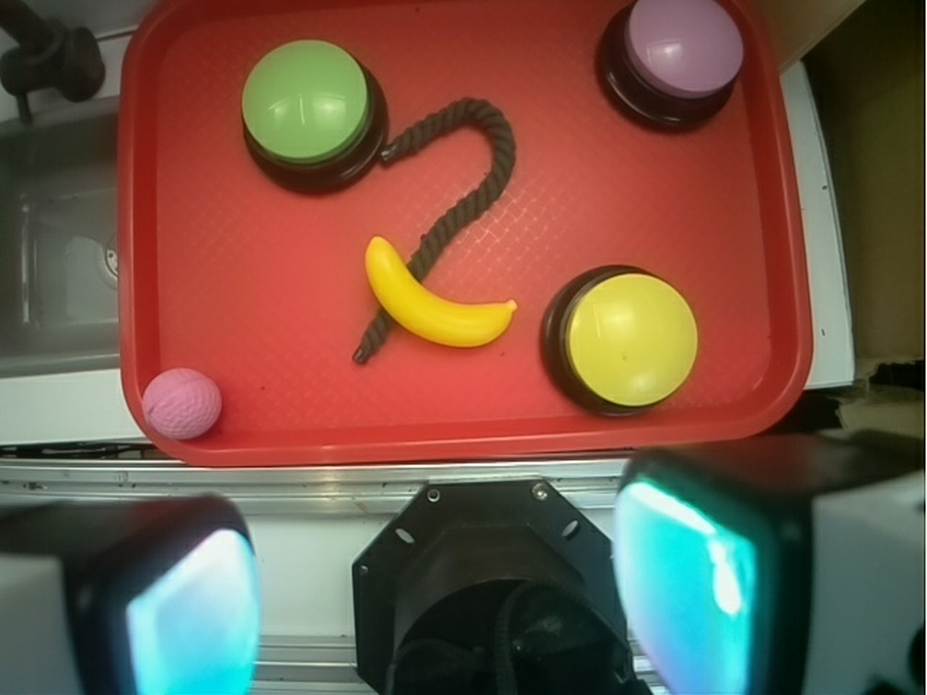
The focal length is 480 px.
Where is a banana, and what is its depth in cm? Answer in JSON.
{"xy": [436, 306], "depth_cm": 25.9}
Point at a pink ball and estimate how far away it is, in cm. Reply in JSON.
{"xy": [181, 404], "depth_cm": 24.8}
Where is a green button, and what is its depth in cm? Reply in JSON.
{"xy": [307, 103], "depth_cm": 25.2}
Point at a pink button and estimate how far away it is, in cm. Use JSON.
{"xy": [680, 51], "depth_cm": 25.8}
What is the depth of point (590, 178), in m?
0.284
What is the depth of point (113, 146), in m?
0.285
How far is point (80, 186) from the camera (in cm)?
28.4
